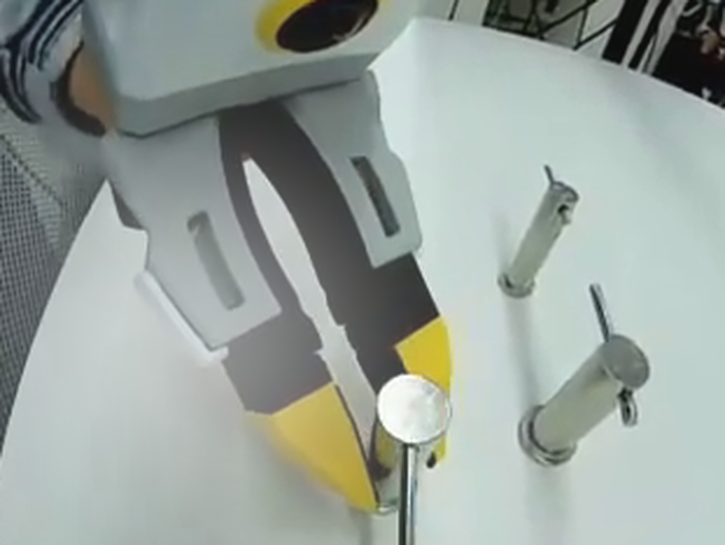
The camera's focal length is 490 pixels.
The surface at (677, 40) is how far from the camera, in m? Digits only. 1.697
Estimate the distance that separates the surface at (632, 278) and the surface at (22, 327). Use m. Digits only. 0.344
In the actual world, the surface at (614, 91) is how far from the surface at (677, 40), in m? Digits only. 1.903
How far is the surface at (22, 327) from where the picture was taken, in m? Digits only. 0.222
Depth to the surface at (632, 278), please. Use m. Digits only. 0.259
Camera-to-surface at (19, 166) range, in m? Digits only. 0.237
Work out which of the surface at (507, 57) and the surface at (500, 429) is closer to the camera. surface at (500, 429)
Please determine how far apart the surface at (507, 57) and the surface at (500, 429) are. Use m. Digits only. 0.390
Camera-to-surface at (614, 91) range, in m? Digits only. 0.441
